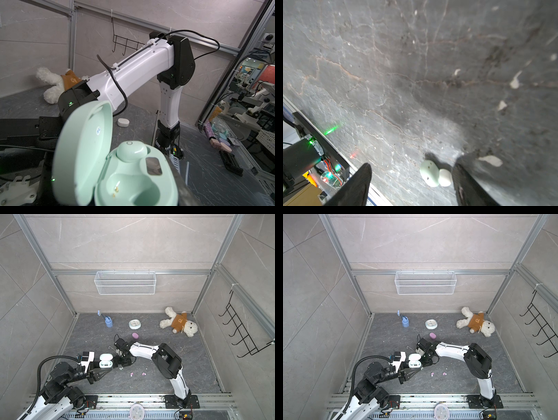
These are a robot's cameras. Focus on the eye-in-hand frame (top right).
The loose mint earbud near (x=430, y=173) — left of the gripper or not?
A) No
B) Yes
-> A
